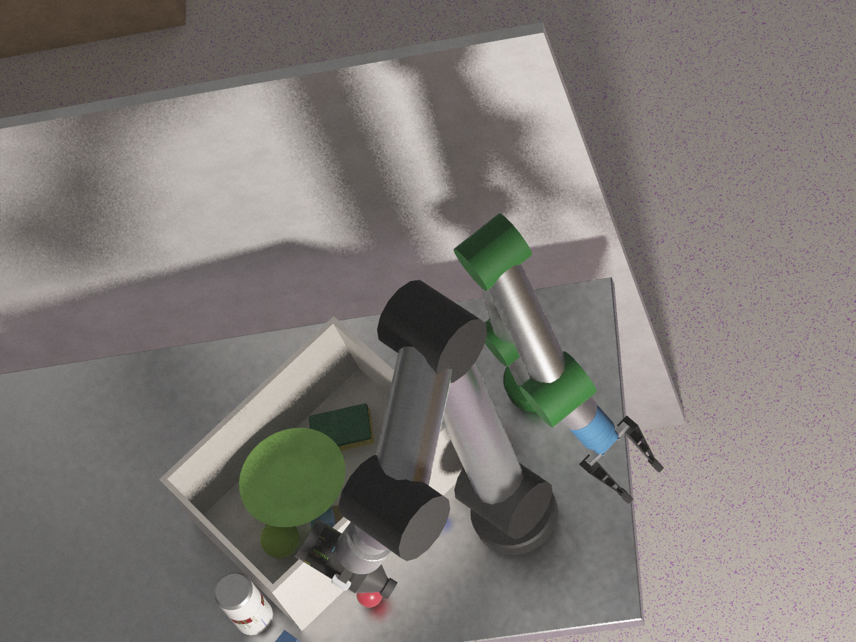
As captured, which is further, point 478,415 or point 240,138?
point 240,138

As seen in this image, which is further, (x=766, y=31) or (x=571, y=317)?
(x=766, y=31)

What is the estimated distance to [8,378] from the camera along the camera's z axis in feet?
15.51

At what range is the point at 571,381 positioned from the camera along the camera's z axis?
3961 millimetres

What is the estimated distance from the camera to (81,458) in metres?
4.61

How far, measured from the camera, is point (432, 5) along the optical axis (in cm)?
591.0

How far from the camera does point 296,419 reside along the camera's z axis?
14.815ft

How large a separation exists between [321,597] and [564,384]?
64.0cm

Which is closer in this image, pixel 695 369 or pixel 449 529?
pixel 449 529

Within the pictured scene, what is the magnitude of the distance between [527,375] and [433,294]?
0.60m

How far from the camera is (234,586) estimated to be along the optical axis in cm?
428.3

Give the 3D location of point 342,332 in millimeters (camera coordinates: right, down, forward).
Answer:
(-143, 20, 4405)

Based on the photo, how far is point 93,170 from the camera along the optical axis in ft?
14.29

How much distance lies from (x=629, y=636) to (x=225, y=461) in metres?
1.05

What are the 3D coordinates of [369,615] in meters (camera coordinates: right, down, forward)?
(-0.097, 0.485, 4.336)

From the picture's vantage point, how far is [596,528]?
14.137 feet

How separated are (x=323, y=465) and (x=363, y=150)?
0.53 metres
